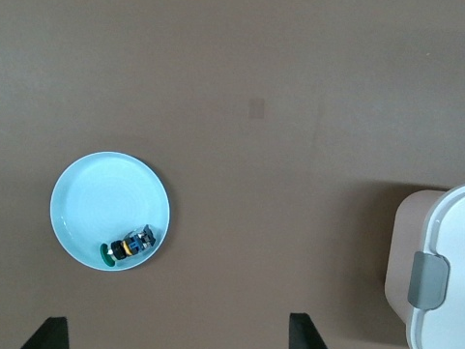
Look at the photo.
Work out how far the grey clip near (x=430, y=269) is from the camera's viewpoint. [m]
Around 0.424 meters.
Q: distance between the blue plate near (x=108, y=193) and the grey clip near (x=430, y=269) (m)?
Close to 0.445 meters.
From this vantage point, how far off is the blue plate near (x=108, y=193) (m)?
It's roughly 0.585 meters from the lens.
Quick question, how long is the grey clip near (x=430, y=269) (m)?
It's about 0.064 meters long.
